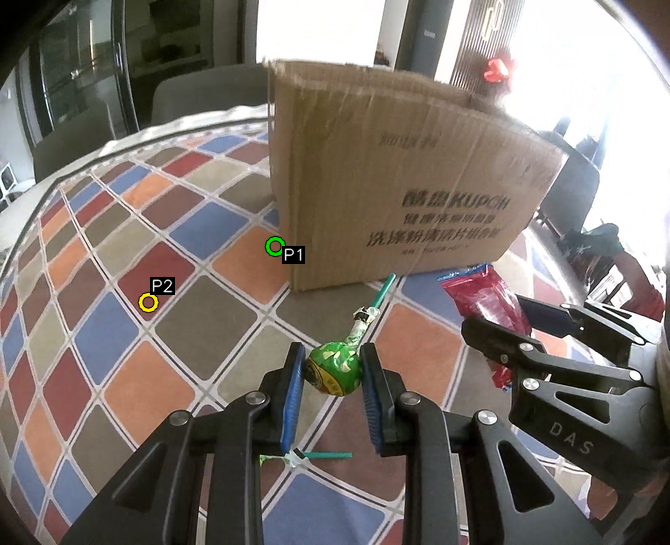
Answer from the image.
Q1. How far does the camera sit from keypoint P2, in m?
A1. 0.183 metres

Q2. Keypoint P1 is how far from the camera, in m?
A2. 0.232 metres

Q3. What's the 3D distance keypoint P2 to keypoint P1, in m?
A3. 0.129 metres

